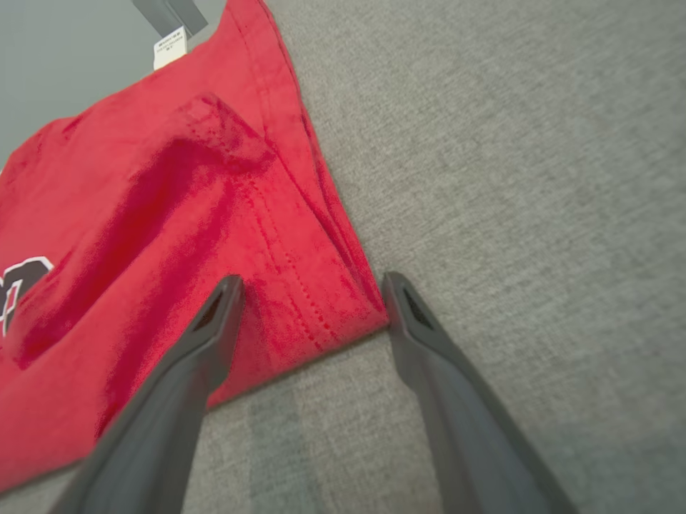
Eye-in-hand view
measured depth of the spot at (572, 241): 0.089 metres
d(the spot at (33, 421), the spot at (3, 57)): 0.586 metres
the spot at (566, 94) z distance from camera: 0.105 metres
dist the spot at (566, 94) to the spot at (572, 241): 0.046 metres
